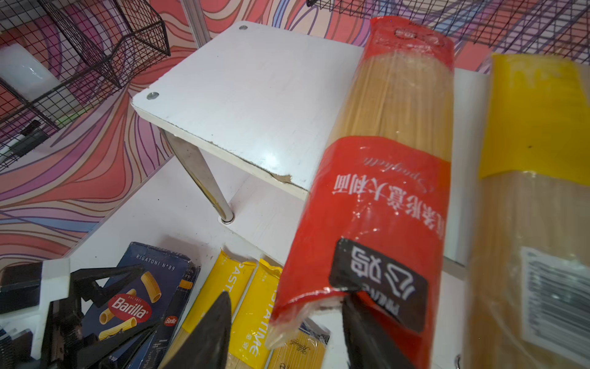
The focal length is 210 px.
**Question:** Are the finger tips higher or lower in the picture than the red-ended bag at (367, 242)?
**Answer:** lower

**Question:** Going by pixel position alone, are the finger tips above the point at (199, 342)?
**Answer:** yes

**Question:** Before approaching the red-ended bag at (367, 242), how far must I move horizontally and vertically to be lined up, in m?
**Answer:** right: 0.038, up: 0.026

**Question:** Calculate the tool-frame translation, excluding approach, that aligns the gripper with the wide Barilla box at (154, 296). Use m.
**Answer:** left: 0.233, down: 0.257

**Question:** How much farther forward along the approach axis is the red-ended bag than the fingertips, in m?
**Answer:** 0.007

